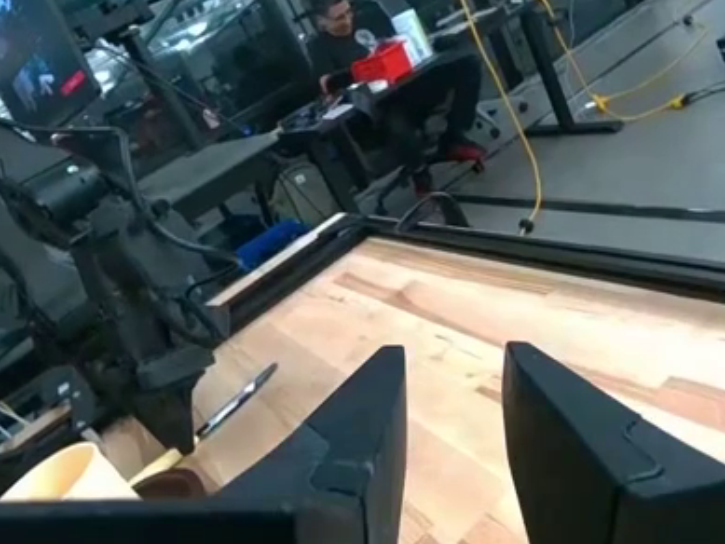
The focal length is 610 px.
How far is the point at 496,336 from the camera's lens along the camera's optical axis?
48.5 cm

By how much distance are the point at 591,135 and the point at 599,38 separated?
1.61 meters

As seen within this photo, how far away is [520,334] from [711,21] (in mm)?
4532

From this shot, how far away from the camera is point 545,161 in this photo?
3.42m

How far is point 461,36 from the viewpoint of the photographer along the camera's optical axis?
115.48 inches

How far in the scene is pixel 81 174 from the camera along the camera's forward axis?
1.722 ft

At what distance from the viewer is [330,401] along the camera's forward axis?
0.266 ft

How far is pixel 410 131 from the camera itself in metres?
3.35

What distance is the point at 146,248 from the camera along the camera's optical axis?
1.590 ft

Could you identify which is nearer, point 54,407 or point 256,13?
point 54,407

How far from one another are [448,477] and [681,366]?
0.16m

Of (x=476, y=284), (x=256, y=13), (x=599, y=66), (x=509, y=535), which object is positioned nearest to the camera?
(x=509, y=535)

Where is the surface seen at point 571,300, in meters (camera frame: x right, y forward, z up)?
(0.167, 0.474, -0.023)

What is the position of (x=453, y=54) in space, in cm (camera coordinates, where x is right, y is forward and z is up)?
(43.6, 282.9, 103.1)

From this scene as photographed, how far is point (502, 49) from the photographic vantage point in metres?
3.84

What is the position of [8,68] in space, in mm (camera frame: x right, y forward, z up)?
(-714, 1239, 412)

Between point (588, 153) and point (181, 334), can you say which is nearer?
point (181, 334)

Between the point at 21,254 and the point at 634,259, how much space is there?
596mm

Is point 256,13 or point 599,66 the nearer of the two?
point 256,13

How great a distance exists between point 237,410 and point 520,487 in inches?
20.97

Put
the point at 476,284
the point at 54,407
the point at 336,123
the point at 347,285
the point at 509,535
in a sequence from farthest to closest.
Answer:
1. the point at 336,123
2. the point at 54,407
3. the point at 347,285
4. the point at 476,284
5. the point at 509,535

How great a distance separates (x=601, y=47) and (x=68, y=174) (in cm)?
470.3

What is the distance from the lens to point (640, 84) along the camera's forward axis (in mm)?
3660
